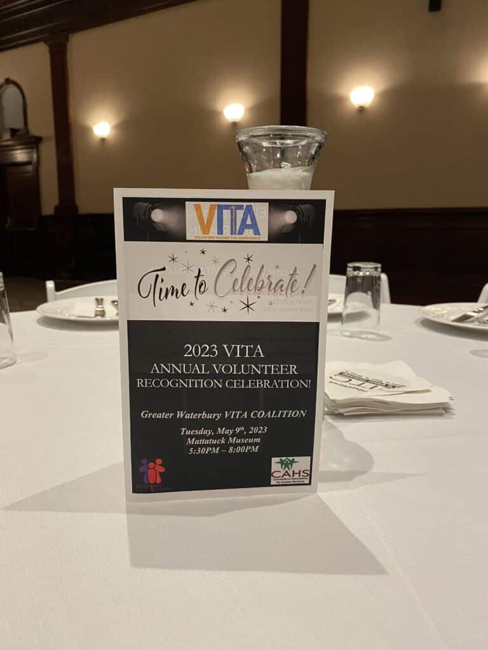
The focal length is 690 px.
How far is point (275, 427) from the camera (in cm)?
53.5
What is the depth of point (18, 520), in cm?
50.7
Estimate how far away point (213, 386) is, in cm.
52.8
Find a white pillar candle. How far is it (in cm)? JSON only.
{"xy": [281, 179], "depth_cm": 62.1}
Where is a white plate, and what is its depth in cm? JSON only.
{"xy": [79, 309], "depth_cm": 112.5}
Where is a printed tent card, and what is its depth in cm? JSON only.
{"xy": [221, 340], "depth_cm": 52.1}
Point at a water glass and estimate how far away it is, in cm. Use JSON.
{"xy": [361, 299], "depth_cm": 100.8}
